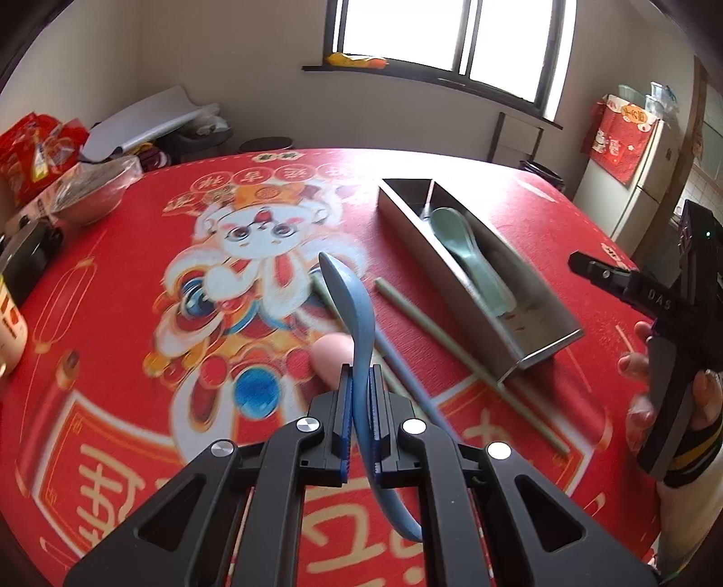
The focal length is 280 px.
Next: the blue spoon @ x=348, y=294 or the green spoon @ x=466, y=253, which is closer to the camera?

the blue spoon

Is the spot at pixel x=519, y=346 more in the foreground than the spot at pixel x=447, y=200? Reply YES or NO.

YES

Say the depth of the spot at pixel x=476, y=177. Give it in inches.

approx. 20.0 inches

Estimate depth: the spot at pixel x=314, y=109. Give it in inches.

approx. 39.3 inches

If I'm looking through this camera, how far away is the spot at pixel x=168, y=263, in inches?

approx. 9.8 inches

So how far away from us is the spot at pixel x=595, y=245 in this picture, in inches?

approx. 15.6 inches

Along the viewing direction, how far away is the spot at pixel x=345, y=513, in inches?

approx. 4.9 inches

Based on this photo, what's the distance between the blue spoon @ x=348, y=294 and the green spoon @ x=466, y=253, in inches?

approx. 7.5 inches

